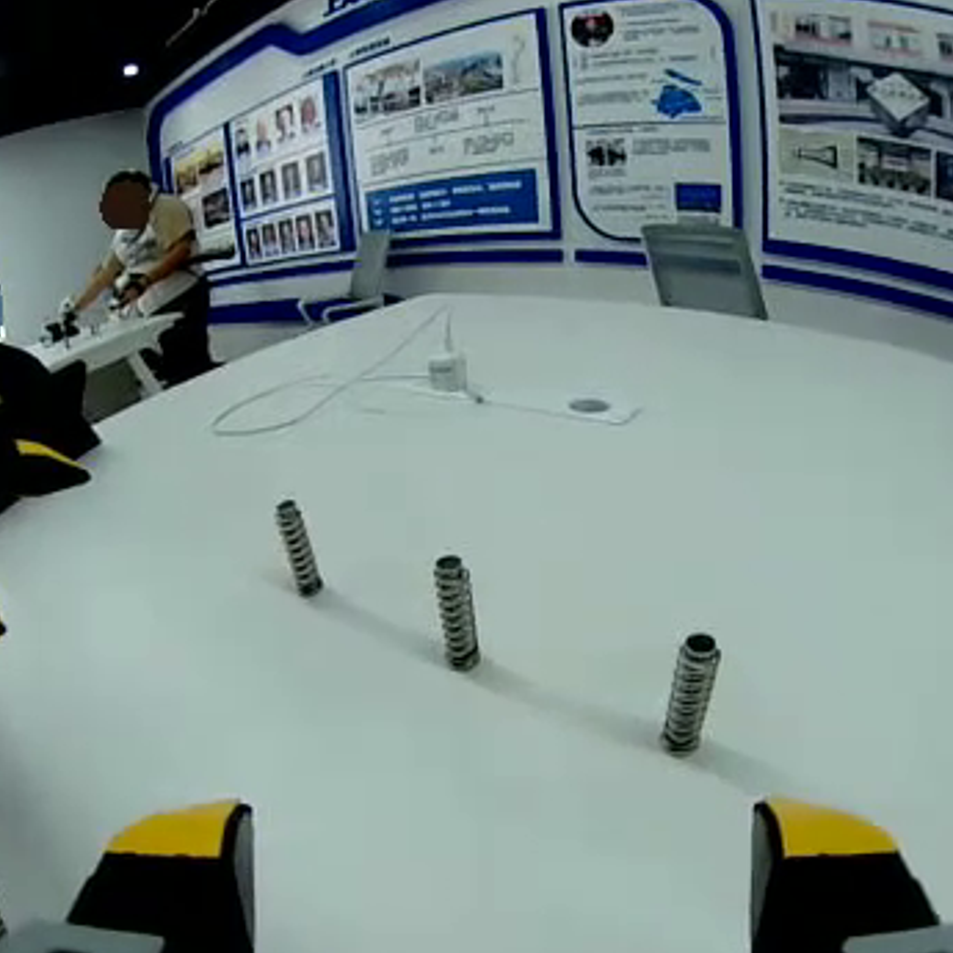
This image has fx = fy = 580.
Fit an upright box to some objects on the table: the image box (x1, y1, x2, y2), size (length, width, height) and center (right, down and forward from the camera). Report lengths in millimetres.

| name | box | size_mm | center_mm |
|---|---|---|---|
| metal spring | [660, 633, 721, 754] | [15, 11, 56] | [80, 85, 199] |

